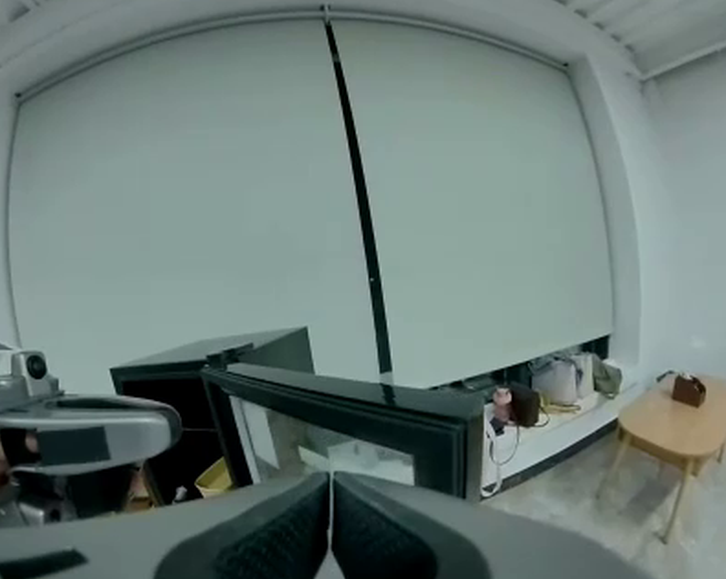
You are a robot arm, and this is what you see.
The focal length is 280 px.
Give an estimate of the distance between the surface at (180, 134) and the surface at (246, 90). About 35.6 cm
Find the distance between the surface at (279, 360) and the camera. About 56.7 cm
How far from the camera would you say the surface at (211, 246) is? About 105.2 cm
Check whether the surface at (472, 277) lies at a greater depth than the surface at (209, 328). Yep
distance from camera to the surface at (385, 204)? About 123.1 cm
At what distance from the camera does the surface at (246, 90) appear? About 110.2 cm
